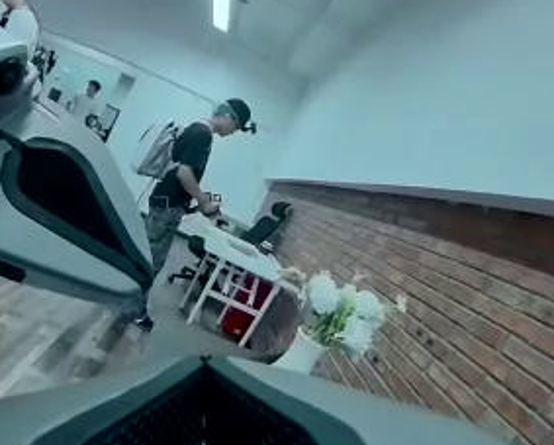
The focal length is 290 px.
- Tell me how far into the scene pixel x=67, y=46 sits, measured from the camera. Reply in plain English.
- The distance from the camera to pixel x=67, y=46 is 3.50 m.
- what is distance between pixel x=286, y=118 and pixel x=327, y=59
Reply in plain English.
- From pixel x=286, y=118 to pixel x=327, y=59 it is 1.06 m.
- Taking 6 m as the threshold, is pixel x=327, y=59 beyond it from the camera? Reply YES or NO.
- NO.
